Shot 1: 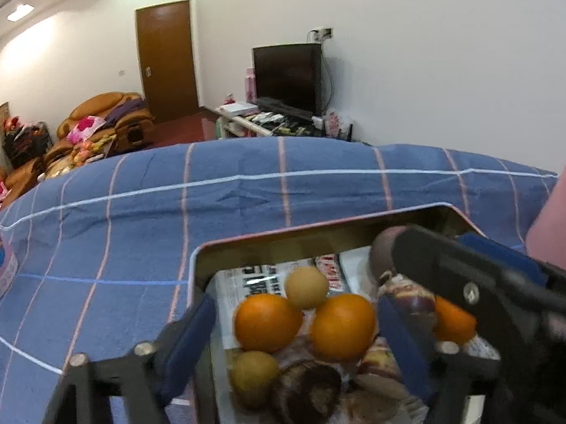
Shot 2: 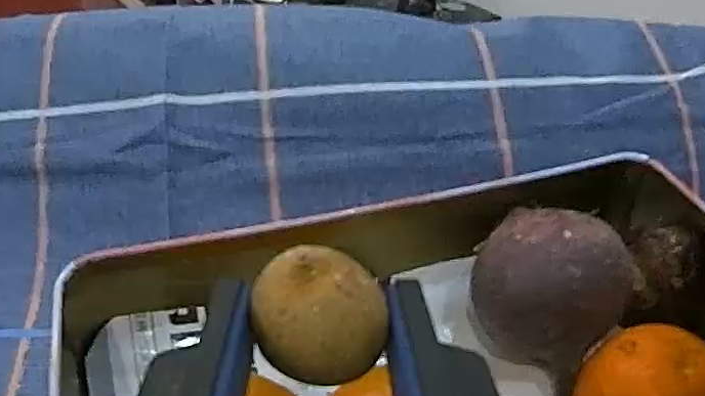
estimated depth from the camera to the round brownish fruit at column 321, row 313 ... 0.105 metres
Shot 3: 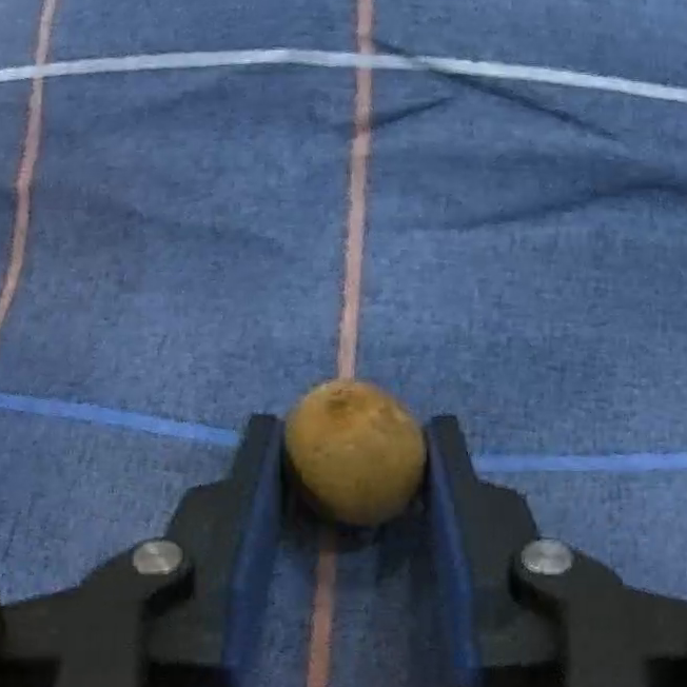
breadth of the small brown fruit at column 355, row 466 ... 0.027 metres
